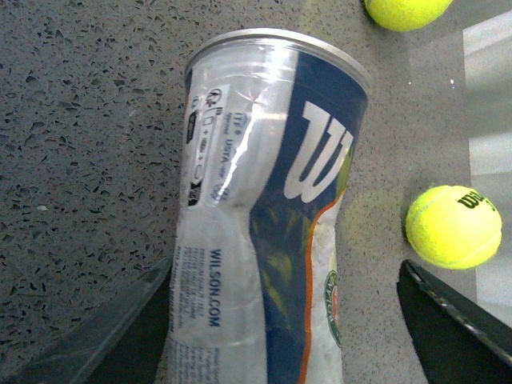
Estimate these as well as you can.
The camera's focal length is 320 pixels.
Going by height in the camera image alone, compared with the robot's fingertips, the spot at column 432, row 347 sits lower.
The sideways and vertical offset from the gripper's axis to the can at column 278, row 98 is 2 mm to the left and 50 mm up.
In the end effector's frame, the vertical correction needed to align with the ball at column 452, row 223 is 63 mm down.
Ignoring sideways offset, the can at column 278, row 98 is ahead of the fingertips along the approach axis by 10 mm.
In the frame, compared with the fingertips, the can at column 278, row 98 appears higher.
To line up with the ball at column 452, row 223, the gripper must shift right.
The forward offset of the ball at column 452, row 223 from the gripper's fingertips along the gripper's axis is 114 mm.
